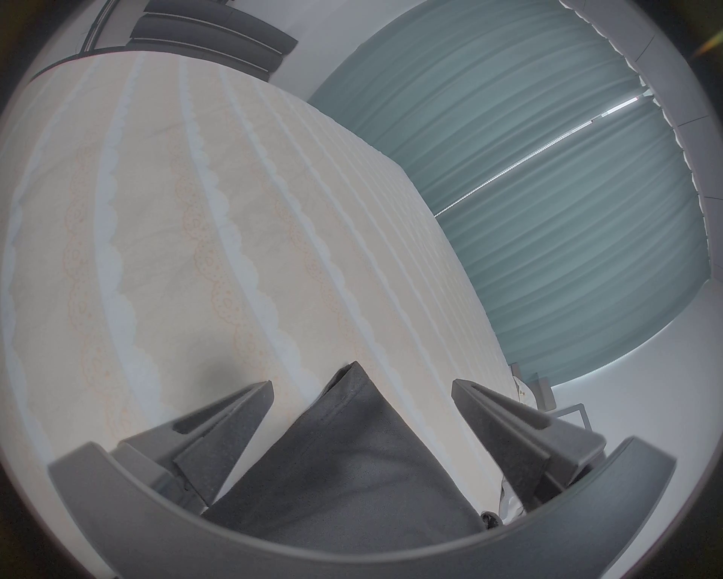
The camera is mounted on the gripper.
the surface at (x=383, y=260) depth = 0.27 m
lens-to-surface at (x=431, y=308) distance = 0.33 m
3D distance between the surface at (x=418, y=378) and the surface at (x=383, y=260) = 0.16 m
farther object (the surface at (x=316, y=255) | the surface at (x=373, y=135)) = The surface at (x=373, y=135)
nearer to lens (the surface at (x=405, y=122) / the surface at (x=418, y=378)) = The surface at (x=418, y=378)
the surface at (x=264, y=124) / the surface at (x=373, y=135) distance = 1.44 m
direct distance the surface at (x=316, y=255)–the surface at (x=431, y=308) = 0.24 m
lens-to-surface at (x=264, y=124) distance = 0.20 m
